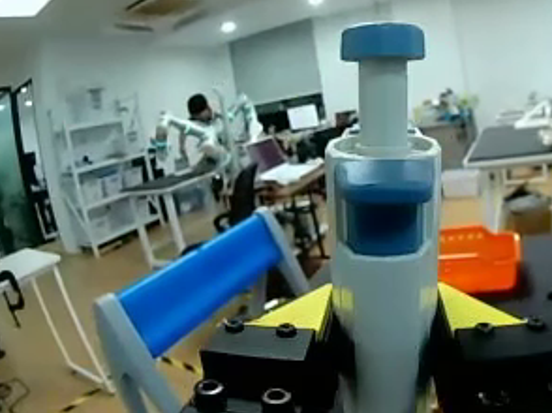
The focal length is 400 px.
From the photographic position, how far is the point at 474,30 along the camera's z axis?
448.6 cm

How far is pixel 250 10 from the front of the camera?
15.700 ft

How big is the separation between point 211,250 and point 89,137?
15.833ft

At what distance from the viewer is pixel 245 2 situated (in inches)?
170.38

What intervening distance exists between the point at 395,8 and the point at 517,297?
536.7cm

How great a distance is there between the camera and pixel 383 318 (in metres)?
0.08

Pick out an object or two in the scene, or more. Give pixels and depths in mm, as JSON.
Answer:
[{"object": "pipette", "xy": [382, 269], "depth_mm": 75}]

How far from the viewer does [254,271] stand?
1.661 feet

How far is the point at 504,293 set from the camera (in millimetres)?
647

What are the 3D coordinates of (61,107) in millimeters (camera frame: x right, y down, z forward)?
(-2664, -1017, 4224)

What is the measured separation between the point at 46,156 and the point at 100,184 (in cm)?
81.9

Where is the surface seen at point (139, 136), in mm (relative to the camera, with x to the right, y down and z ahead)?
(-1859, -856, 5098)

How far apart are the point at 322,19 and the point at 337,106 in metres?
1.37

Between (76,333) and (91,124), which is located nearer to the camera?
(76,333)

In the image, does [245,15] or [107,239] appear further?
[245,15]

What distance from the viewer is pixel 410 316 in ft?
0.25

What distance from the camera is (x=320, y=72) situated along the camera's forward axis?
583.1 centimetres

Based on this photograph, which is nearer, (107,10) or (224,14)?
(107,10)
